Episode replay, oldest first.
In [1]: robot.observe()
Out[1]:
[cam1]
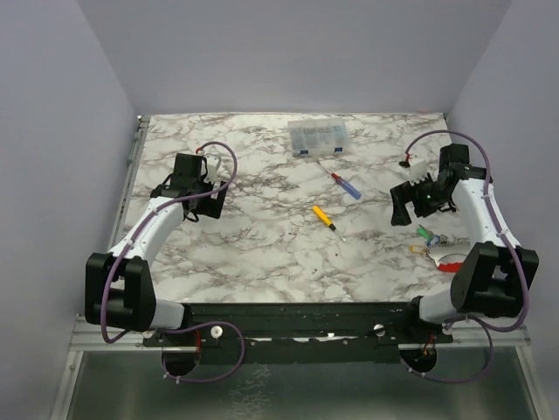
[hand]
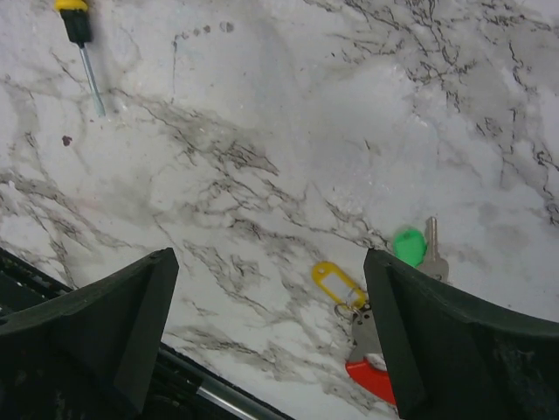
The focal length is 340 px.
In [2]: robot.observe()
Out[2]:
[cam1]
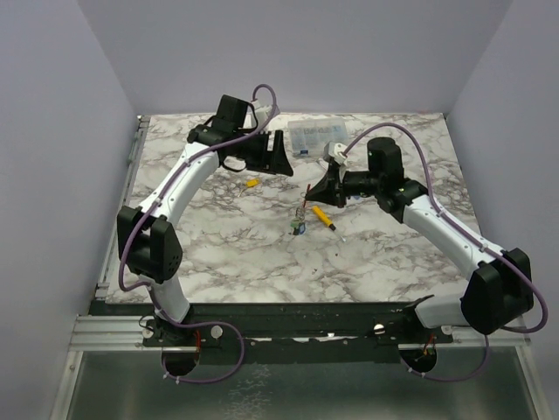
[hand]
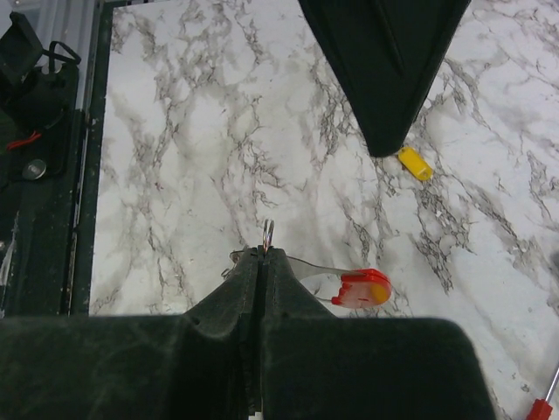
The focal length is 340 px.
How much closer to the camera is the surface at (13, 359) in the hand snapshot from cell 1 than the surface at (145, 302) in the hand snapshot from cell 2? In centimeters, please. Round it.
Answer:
30
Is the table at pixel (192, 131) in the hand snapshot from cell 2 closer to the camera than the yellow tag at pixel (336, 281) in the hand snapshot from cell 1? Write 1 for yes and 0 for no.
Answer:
0
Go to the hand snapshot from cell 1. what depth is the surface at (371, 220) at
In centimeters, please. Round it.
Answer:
25
